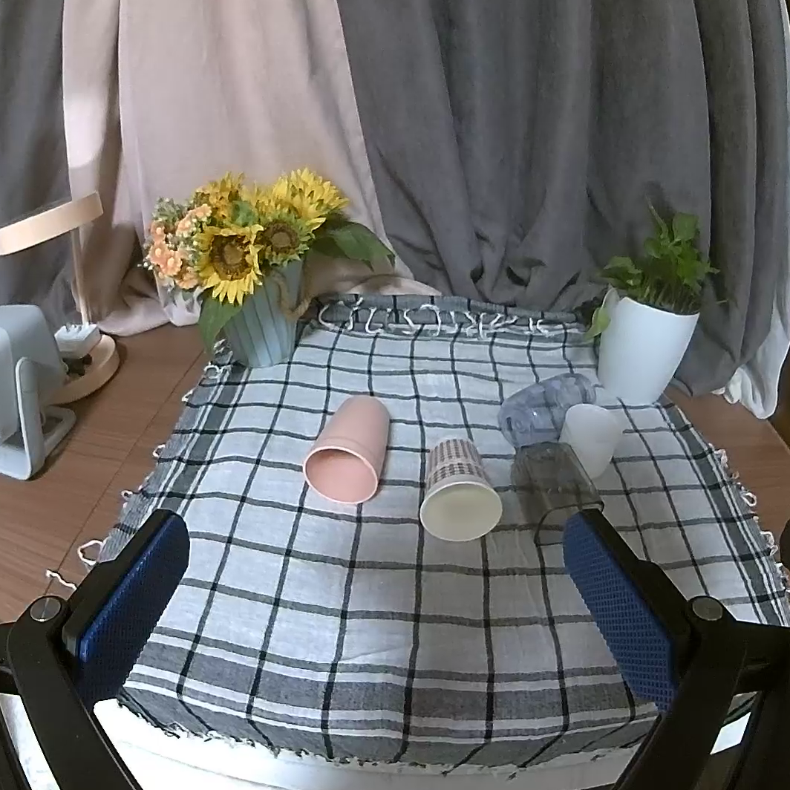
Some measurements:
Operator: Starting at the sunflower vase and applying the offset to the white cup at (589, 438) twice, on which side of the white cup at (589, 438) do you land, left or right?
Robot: Right
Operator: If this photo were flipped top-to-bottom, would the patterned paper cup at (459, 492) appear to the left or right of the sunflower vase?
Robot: Right
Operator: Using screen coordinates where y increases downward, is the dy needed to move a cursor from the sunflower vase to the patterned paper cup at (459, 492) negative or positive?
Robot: Positive
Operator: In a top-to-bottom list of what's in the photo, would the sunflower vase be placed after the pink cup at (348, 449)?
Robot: No
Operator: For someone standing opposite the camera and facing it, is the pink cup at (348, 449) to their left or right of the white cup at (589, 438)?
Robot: Right
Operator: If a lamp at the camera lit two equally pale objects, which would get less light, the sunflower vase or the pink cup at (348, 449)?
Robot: The sunflower vase
